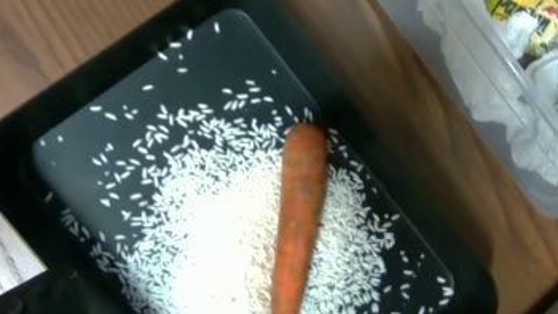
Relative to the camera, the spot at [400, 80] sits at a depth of 13.9 inches.
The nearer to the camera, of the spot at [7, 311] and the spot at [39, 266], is the spot at [7, 311].
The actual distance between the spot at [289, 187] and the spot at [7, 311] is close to 9.4 inches.
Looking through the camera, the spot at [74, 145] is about 12.7 inches away.
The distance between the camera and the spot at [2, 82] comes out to 12.6 inches.
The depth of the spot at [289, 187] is 12.4 inches.
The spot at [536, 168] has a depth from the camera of 12.4 inches.
